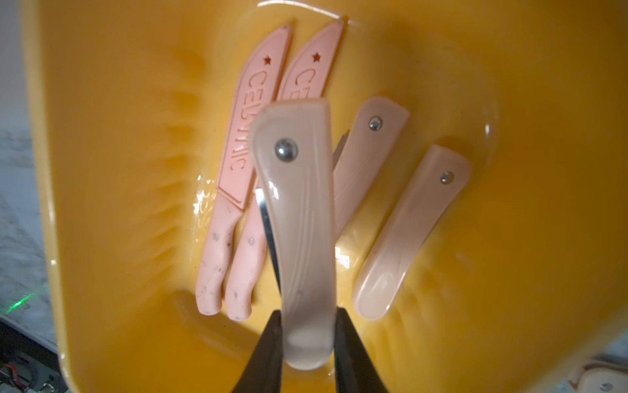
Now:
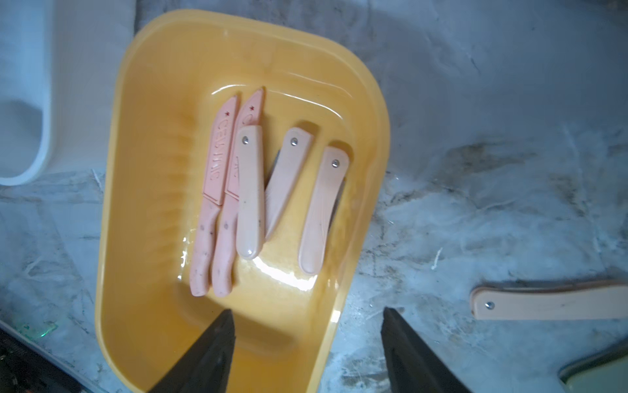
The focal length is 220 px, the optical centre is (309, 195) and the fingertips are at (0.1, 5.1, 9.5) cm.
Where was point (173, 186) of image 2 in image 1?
[168, 174]
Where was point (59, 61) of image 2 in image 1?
out of view
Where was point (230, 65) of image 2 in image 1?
out of view
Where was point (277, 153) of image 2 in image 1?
[342, 138]
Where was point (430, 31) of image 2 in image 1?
out of view
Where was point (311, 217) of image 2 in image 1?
[389, 250]
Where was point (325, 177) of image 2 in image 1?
[424, 199]
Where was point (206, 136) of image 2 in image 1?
[226, 96]
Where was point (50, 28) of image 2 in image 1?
out of view
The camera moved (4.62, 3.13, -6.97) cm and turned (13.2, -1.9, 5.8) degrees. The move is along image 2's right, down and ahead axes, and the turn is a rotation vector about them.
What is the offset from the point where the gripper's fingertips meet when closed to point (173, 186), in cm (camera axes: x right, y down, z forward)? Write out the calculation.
Same point in image 1: (168, 174)
Lens distortion: small
Corrected for the turn = (168, 174) rotated by (-13.2, 1.9, -5.8) degrees = (178, 239)
Shift in y = 239 − 186 = 53 px
Pixels from centre = 239 − 195 = 44 px
Depth = (focal length × move down − pixels from centre × move ahead) / shift = (220 × 3.13 − 44 × (-6.97)) / 53 = (688.6 − (-306.68)) / 53 = 995.28 / 53 = 18.8 cm
Right of the camera = (x − centre x) × depth / focal length = (173 − 309) × 18.8 / 220 = -11.6 cm
Down from the camera = (y − centre y) × depth / focal length = (186 − 195) × 18.8 / 220 = -0.8 cm
From the fingertips = (right, down, depth) − fingertips = (-11.6, -0.8, 18.8) − (0.1, 5.1, 9.5) = (-11.7, -5.9, 9.3) cm
Between the fingers? no
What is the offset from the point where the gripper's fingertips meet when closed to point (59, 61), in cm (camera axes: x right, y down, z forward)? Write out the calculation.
Same point in image 1: out of view, so can't triangulate
Depth by eye ≈ 14.0 cm
Right of the camera ≈ -16.0 cm
Down from the camera ≈ -7.9 cm
From the fingertips = (right, down, depth) − fingertips = (-16.0, -7.9, 14.0) − (0.1, 5.1, 9.5) = (-16.1, -13.0, 4.5) cm
Between the fingers? no
